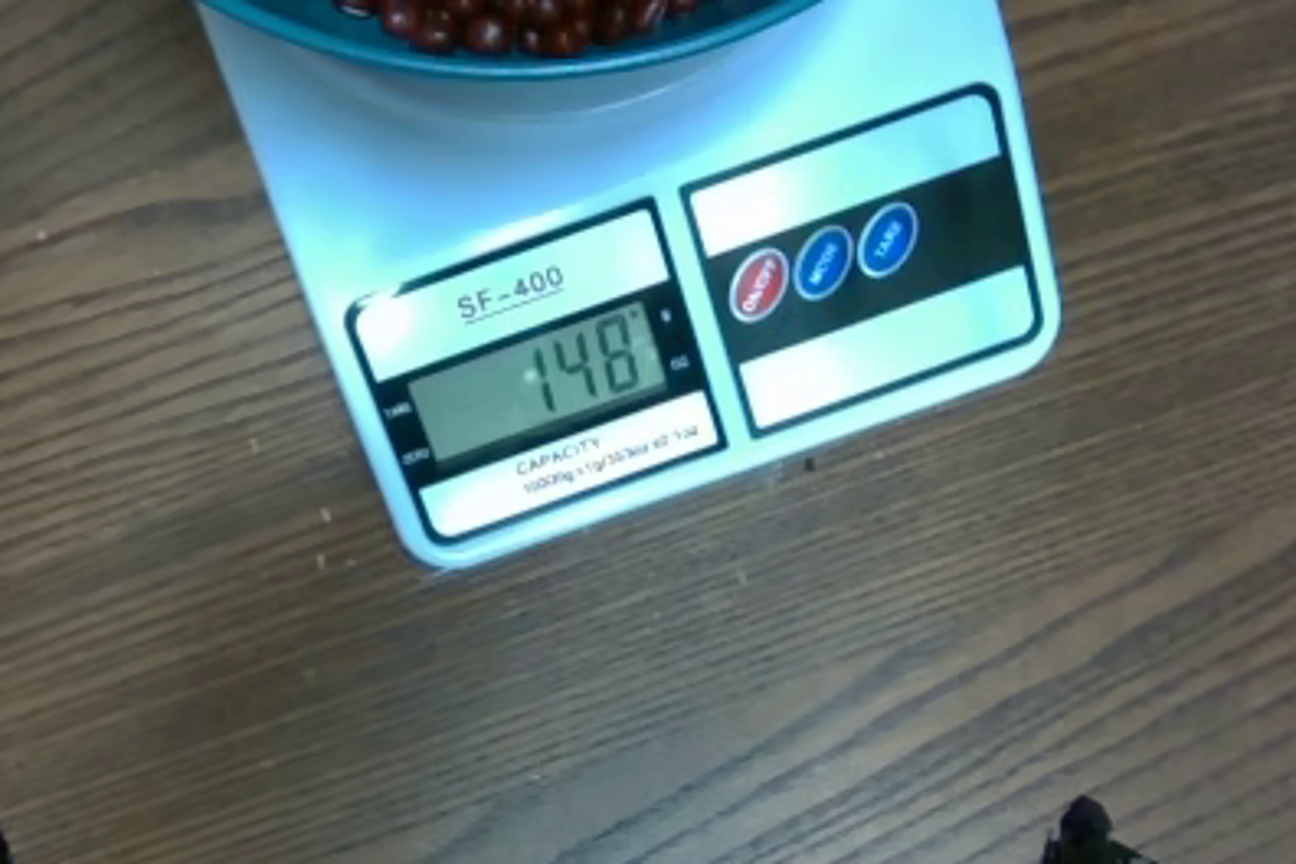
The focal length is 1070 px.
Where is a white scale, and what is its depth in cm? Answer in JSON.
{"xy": [666, 270], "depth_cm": 22.2}
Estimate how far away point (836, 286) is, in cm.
22.5
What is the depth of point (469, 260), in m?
0.219
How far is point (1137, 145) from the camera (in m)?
0.241
